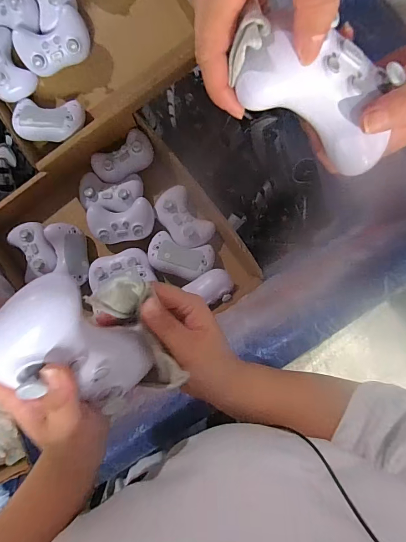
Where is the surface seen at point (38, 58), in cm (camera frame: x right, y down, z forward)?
(-25.6, -33.2, 49.9)

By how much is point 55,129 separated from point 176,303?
1.375 feet

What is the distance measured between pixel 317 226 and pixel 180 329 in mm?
507

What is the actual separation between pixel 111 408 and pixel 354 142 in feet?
0.76

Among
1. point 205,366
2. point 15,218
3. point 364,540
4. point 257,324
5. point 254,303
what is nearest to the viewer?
point 364,540

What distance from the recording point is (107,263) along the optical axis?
574mm

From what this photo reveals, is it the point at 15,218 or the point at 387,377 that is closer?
the point at 15,218

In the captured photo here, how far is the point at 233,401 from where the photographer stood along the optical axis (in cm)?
26.8

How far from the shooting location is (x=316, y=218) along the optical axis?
2.208 feet

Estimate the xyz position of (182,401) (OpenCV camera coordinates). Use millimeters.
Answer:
(-22, 134, 356)

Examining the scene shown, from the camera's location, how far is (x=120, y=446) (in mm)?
359

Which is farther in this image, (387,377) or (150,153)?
(387,377)

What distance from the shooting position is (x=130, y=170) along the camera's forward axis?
1.934 ft

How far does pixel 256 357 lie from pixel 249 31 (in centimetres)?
27.6

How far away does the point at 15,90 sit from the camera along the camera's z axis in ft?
1.72

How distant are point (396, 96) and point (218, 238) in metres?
0.41

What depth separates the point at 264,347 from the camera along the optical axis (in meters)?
0.35

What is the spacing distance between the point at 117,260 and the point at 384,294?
1.315ft

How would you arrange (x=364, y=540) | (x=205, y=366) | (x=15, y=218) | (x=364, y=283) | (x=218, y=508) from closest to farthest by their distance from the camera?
1. (x=364, y=540)
2. (x=218, y=508)
3. (x=205, y=366)
4. (x=364, y=283)
5. (x=15, y=218)

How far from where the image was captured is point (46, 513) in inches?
9.18

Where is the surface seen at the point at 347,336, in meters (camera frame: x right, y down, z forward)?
(0.288, 0.131, 0.718)

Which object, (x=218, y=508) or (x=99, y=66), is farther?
(x=99, y=66)

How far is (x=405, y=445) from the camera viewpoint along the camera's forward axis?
0.26m
